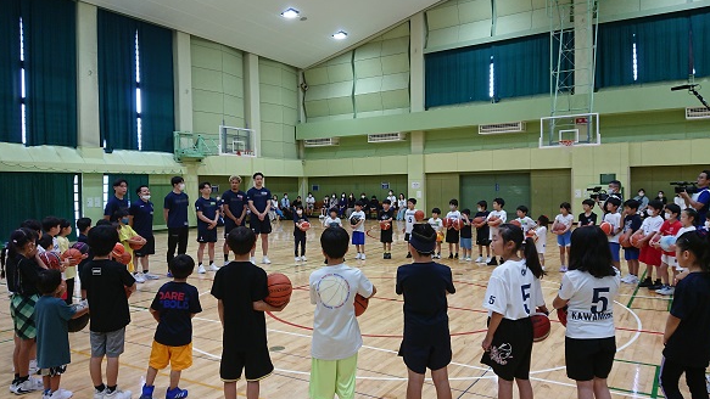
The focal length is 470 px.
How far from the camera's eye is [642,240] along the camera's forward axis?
7.37 meters

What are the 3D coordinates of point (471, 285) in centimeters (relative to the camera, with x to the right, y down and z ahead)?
(204, 150, 822)

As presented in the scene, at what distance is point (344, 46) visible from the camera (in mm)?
24208

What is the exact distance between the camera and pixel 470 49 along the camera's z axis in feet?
70.5

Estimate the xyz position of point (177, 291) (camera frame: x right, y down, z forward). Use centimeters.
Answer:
(-136, 70, 360)

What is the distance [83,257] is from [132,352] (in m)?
1.21

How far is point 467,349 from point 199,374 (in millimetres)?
2666

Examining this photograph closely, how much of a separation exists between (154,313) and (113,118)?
16685 millimetres

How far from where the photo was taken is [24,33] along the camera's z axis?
15.4m

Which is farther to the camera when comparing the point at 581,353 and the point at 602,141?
the point at 602,141

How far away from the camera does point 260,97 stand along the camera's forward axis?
951 inches

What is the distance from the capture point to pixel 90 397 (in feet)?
12.6

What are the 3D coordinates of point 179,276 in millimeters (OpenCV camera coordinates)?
(-1351, 595, 3622)

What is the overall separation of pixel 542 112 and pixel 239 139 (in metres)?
13.7

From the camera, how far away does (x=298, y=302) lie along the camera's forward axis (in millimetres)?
7123

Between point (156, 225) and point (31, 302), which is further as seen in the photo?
point (156, 225)

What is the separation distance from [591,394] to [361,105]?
75.6ft

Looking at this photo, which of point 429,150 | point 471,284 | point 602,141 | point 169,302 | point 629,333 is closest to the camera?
point 169,302

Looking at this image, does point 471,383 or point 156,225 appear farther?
point 156,225

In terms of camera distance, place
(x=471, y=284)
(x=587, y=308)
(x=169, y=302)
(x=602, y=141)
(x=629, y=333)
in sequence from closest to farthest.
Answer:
1. (x=587, y=308)
2. (x=169, y=302)
3. (x=629, y=333)
4. (x=471, y=284)
5. (x=602, y=141)

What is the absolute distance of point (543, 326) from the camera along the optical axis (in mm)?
3037

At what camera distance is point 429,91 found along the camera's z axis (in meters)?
22.8

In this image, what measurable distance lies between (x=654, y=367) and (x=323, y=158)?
75.8 ft
